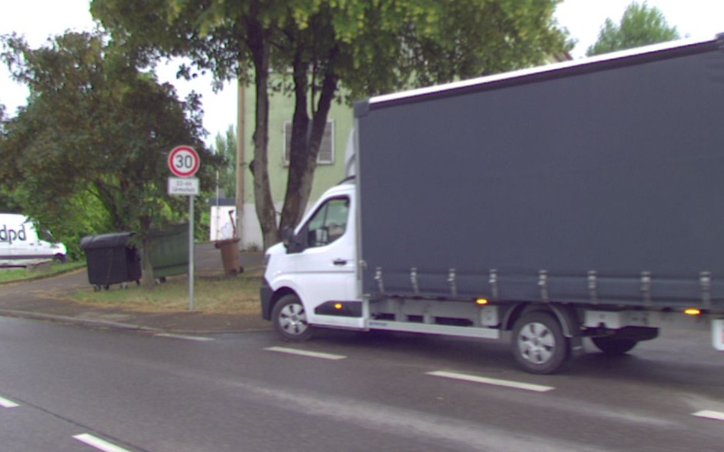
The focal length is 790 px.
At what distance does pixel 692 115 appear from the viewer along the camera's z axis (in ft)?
24.0

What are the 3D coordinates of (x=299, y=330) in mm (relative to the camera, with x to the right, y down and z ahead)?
(-908, 1483, 11513)

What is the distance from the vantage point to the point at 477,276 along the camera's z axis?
29.5ft

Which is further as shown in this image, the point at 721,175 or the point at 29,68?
the point at 29,68

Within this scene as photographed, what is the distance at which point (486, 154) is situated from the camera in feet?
29.2

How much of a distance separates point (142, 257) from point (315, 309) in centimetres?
966

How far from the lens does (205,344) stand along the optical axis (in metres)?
11.4

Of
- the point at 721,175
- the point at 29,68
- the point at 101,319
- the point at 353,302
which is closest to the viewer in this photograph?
the point at 721,175

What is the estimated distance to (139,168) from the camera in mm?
18480

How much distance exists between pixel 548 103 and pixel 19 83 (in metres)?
13.8

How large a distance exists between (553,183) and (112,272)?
14.4 meters

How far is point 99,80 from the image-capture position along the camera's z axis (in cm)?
1879

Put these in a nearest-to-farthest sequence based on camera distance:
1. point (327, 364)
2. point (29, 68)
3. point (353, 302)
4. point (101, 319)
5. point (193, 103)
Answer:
point (327, 364) → point (353, 302) → point (101, 319) → point (29, 68) → point (193, 103)

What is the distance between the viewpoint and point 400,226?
9763 millimetres

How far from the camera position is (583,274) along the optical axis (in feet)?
26.8

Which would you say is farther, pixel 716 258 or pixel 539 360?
pixel 539 360

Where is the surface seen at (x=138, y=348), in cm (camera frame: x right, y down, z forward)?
(-312, 167, 1106)

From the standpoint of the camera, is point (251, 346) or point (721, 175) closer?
point (721, 175)

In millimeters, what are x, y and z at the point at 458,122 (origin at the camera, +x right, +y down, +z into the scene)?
(1117, -1149, 9170)

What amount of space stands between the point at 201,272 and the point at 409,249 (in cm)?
1351

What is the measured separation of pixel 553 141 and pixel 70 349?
7.27 m

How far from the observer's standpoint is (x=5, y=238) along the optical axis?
3550 centimetres

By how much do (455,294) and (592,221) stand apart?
1939 millimetres
